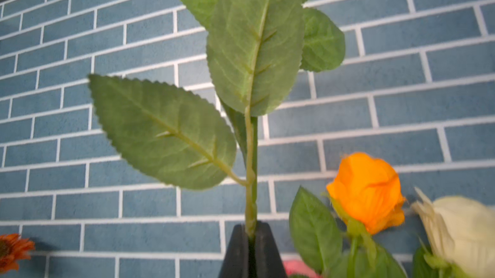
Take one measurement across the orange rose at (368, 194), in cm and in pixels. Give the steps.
Actual size ≈ 5.5 cm
Opposite edges: (349, 215), (393, 169)
Size in pixels = √((393 - 349)² + (215 - 169)²) = 64 px
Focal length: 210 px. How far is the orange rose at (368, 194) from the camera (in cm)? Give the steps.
Distance = focal length · actual size / size in pixels = 210 · 5.5 / 64 = 18.0 cm
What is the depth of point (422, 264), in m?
0.199
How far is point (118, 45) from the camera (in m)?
0.359
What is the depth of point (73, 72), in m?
0.373
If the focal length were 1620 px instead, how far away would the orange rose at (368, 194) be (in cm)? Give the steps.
Distance = focal length · actual size / size in pixels = 1620 · 5.5 / 64 = 139.2 cm
